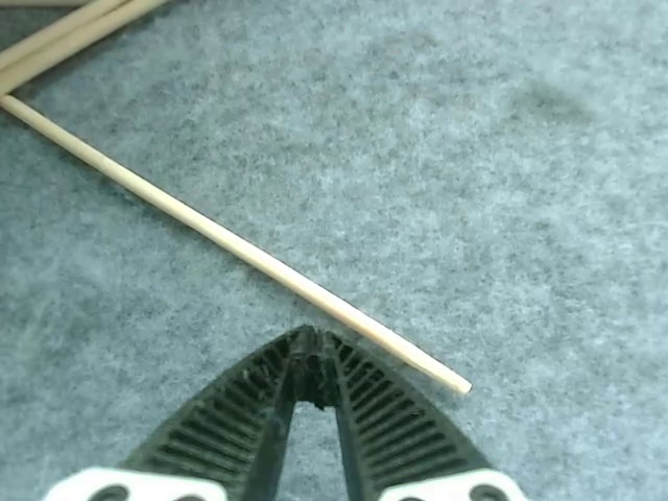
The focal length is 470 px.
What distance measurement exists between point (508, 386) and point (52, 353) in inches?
5.65

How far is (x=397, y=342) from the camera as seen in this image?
145 millimetres

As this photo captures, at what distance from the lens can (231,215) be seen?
161 millimetres

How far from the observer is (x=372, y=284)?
0.153 m

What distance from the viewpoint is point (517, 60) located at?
0.564ft

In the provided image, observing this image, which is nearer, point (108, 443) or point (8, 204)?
point (108, 443)

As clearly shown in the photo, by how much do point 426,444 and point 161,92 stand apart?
0.506 feet

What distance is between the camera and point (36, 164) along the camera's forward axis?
170 mm

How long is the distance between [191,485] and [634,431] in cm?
12.7

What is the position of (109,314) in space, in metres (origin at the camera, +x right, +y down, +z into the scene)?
(-0.077, 0.021, 0.154)

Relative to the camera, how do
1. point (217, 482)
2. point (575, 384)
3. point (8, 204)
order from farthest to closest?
point (8, 204)
point (575, 384)
point (217, 482)

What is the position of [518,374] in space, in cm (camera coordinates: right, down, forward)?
(5.2, 3.8, 14.4)

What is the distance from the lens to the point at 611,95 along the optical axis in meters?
0.167

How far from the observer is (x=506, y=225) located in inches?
6.13

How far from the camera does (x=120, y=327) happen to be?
0.153m

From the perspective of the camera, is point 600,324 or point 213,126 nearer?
point 600,324

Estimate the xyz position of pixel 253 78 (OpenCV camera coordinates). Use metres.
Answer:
(-0.034, -0.064, 0.175)

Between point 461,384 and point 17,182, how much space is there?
167 millimetres

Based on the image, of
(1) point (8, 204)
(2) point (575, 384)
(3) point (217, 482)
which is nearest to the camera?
(3) point (217, 482)

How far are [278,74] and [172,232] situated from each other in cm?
6.9

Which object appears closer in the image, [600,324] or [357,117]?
[600,324]

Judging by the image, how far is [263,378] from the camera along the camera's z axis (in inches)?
4.00
